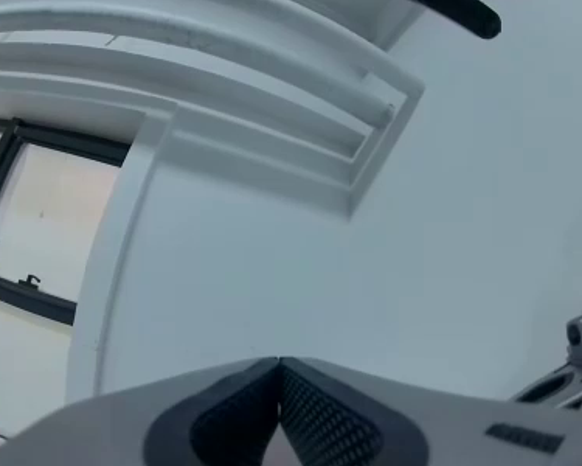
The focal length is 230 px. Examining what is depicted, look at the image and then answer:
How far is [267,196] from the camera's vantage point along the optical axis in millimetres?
1002

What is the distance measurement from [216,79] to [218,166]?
16.26 inches

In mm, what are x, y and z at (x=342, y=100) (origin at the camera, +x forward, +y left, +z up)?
(955, -230, 585)

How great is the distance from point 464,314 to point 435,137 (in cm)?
60.5

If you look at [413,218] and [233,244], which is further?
[233,244]

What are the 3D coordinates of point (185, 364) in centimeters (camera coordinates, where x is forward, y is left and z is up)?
(69.9, 36.4, -45.8)

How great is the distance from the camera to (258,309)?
86.1 centimetres

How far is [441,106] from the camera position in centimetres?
74.5

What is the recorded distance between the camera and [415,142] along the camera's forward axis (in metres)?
0.847

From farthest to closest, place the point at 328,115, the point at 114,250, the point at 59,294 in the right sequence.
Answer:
the point at 328,115
the point at 59,294
the point at 114,250

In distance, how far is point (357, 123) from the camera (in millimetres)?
1199

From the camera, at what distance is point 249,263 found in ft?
2.929

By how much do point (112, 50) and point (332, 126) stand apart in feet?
3.624

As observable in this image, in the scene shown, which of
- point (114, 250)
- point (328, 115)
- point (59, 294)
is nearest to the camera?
point (114, 250)

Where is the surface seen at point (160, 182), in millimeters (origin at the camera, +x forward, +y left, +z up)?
(820, 500, 200)

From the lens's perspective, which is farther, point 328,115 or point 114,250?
point 328,115

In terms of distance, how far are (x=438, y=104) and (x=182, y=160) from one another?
3.359ft

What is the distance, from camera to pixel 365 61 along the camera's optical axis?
0.768 m

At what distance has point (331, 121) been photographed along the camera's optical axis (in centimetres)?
113.8

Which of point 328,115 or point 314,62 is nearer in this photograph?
point 314,62

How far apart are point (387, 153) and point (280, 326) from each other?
0.876 metres

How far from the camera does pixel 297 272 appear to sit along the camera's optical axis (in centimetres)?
97.0

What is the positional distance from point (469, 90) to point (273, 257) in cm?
95.0
